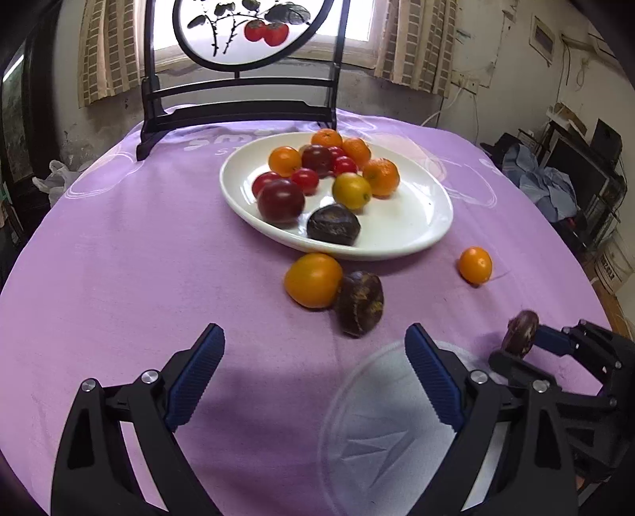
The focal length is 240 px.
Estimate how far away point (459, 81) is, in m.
0.778
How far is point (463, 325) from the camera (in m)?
0.172
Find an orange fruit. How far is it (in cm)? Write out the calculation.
Pixel: (314, 280)
Edges: (300, 305), (326, 254)
Apparent span = sqrt((326 - 300)^2 + (305 - 254)^2) = 57 px
Actual span ≈ 3.7 cm
Distance from the camera = focal length * actual span / apparent span = 240 * 3.7 / 57 = 15.6 cm
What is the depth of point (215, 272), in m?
0.182
